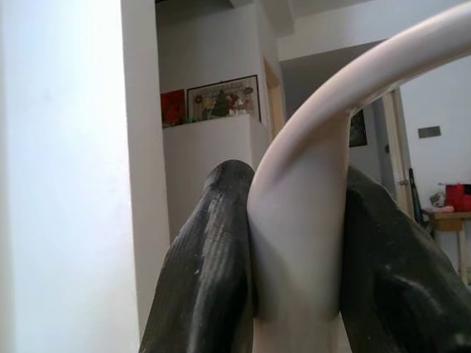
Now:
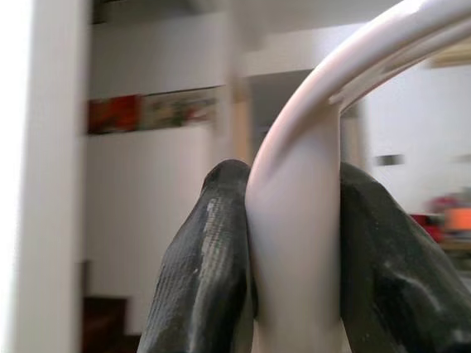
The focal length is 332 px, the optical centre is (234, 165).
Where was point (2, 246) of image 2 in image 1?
[122, 216]
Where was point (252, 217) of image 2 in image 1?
moved
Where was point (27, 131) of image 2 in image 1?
[130, 131]
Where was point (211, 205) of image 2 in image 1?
on the gripper
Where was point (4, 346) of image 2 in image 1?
[132, 286]
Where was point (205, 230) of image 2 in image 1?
on the gripper
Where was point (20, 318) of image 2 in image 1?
[138, 268]
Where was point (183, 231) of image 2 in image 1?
on the gripper
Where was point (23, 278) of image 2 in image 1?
[137, 240]
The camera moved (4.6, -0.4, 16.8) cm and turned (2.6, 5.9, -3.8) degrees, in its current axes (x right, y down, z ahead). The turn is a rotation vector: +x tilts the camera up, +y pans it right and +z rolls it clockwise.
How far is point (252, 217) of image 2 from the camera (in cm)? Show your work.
Match in image 1: it moved, so can't triangulate
Estimated depth ≈ 6.7 cm
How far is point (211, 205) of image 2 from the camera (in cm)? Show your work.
Match in image 1: it moves with the camera, so can't triangulate
Estimated depth ≈ 6.3 cm
